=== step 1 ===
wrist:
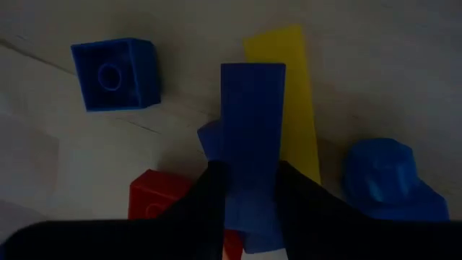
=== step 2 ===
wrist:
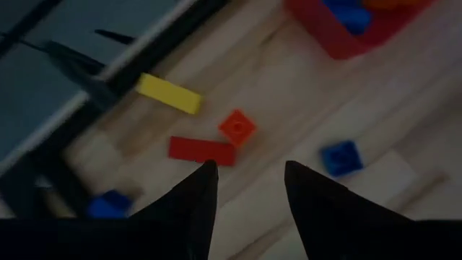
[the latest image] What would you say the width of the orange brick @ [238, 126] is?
3.3 centimeters
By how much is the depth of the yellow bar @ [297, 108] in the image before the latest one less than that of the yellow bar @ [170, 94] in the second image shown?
15.9 centimeters
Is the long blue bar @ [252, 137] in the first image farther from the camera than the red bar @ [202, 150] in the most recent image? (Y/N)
N
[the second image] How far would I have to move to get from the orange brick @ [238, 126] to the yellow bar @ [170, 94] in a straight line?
8.7 centimeters
